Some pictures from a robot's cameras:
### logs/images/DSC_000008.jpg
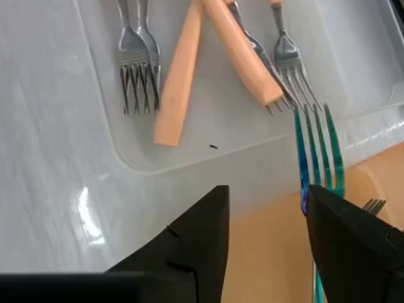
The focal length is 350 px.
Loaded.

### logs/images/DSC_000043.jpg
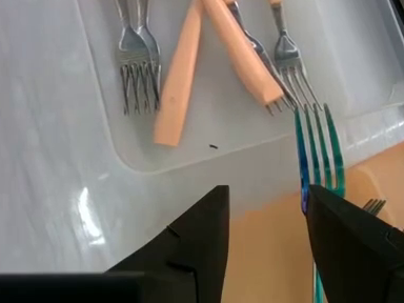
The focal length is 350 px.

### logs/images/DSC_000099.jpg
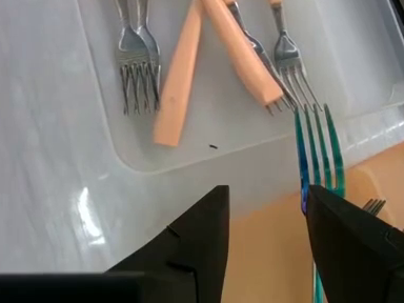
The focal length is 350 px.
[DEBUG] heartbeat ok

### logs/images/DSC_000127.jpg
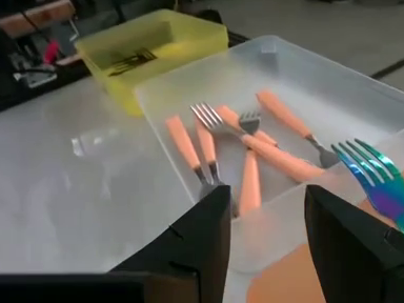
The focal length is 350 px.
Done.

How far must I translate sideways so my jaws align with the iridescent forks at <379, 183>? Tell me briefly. Close to 7 cm to the right.
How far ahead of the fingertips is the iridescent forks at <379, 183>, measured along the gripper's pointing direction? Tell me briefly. About 8 cm.
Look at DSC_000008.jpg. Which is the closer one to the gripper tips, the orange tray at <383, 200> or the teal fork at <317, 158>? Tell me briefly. The teal fork, it's closer.
